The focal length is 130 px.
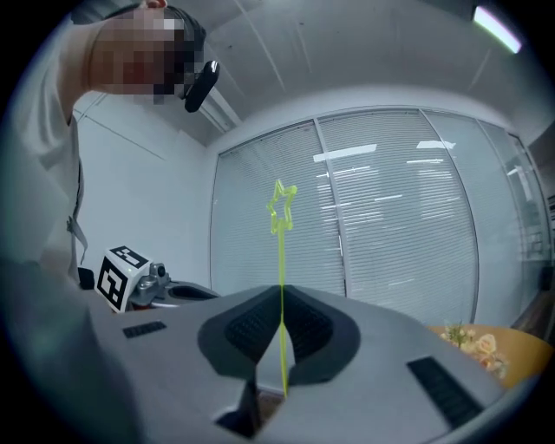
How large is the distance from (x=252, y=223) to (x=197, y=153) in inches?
46.72

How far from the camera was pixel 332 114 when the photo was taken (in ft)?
2.936

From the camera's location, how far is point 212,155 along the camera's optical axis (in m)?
1.327

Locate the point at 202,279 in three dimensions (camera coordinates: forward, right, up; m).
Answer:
(1.034, -0.696, -0.529)

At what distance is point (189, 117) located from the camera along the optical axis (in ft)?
3.884

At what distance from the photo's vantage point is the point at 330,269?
752mm

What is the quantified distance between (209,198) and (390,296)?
1.631m

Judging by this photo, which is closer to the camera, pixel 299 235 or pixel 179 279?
pixel 299 235

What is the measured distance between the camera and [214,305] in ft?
0.222

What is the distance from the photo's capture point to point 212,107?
1048 millimetres

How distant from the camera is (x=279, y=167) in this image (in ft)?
3.289

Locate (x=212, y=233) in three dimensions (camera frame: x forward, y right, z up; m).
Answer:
(1.099, -0.595, -0.110)

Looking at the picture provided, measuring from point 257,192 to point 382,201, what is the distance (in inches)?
35.40

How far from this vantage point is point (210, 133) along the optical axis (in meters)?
1.488

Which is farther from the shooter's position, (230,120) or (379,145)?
(230,120)

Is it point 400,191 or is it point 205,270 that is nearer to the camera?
point 400,191

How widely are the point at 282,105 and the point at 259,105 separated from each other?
1.076 feet
